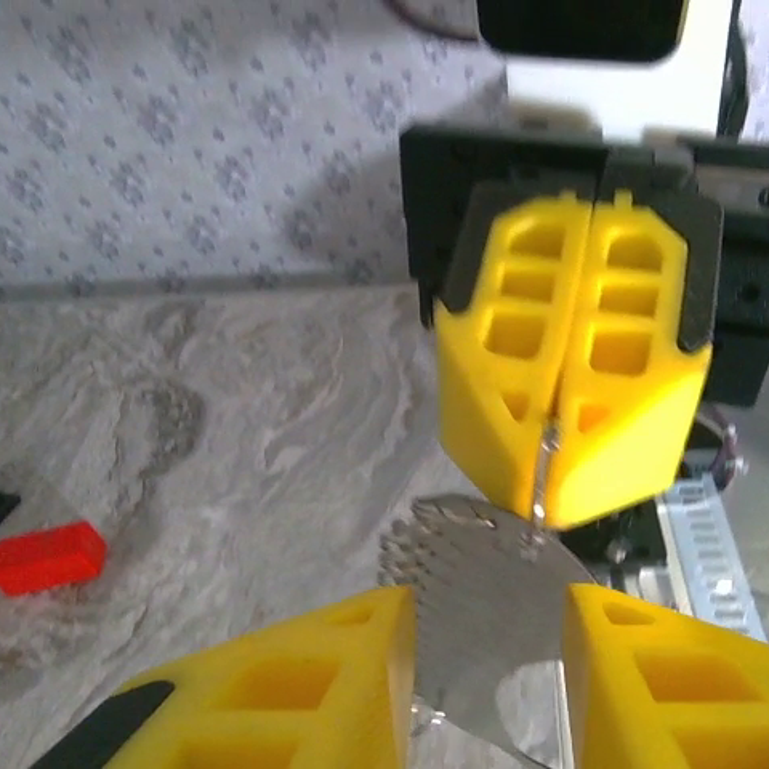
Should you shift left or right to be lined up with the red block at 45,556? I'm going with left.
